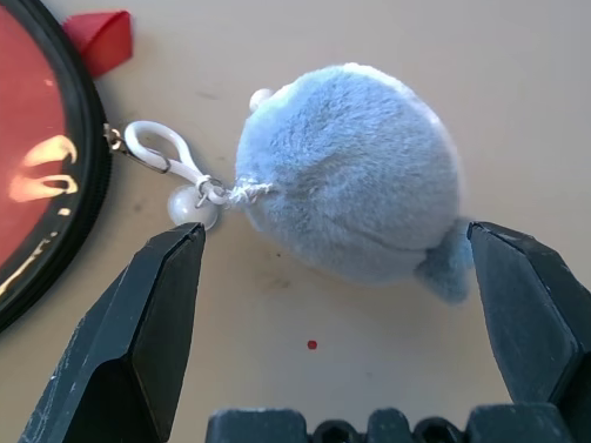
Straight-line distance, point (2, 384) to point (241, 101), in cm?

about 14.6 cm

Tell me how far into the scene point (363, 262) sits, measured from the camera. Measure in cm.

about 14.6 cm

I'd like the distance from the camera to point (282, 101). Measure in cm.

about 14.1 cm

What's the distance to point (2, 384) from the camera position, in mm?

about 169 mm

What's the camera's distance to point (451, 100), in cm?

about 23.7 cm

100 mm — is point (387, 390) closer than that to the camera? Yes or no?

no

